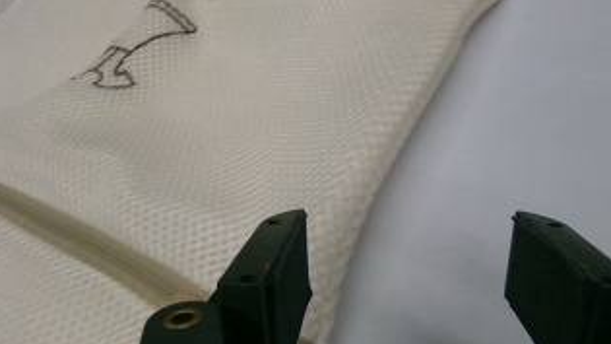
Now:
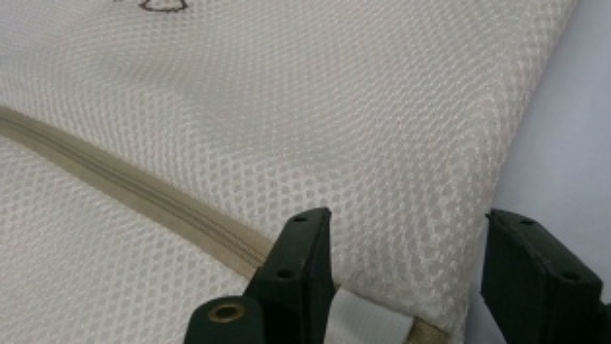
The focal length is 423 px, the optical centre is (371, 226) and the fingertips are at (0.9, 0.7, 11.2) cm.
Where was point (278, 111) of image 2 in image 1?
[199, 169]
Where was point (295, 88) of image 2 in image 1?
[216, 150]
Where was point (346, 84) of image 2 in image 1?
[255, 146]
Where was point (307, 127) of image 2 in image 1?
[221, 181]
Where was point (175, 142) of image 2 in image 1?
[107, 196]
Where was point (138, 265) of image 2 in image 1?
[64, 300]
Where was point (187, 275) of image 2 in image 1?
[106, 306]
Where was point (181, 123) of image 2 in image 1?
[114, 180]
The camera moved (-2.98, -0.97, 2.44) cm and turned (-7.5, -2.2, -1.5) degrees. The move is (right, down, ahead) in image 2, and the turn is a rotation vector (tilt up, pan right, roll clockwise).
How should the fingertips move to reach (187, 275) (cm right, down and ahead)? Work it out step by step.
In image 1: (106, 306)
Lens distortion: small
Without the rotation = (106, 306) rotated by (7.5, 2.2, 1.5) degrees = (131, 242)
Parallax in x = 131 − 187 = -56 px
Pixels from centre = 131 − 371 = -240 px
Depth = (focal length × move right − pixels from centre × move ahead) / parallax = (423 × (-2.98) − (-240) × 2.44) / (-56) = (-1260.54 − (-585.6)) / (-56) = -674.94 / (-56) = 12.1 cm
Right of the camera = (x − centre x) × depth / focal length = (187 − 371) × 12.1 / 423 = -5.3 cm
Down from the camera = (y − centre y) × depth / focal length = (275 − 226) × 12.1 / 423 = 1.4 cm
Offset = (right, down, depth) − fingertips = (-5.3, 1.4, 12.1) − (0.9, 0.7, 11.2) = (-6.2, 0.7, 0.9) cm
Would closing now pinch that exact spot? no
